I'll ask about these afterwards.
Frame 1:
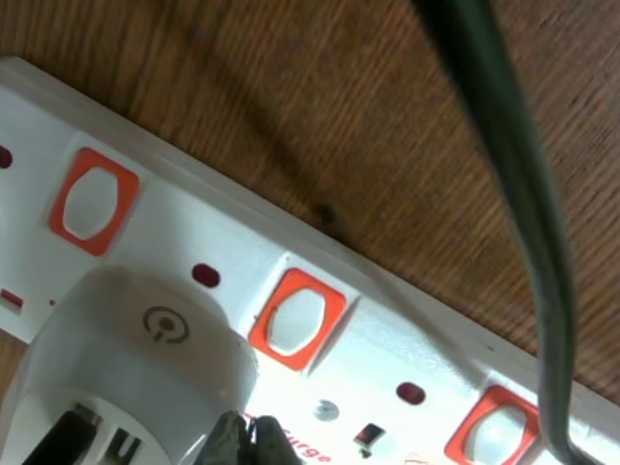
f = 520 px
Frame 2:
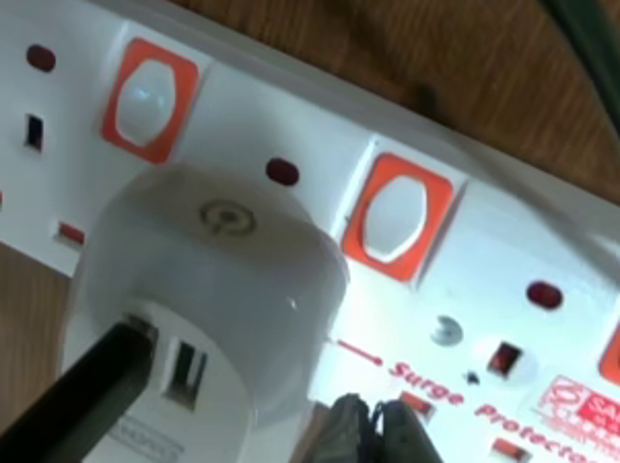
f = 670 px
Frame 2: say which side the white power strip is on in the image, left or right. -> Right
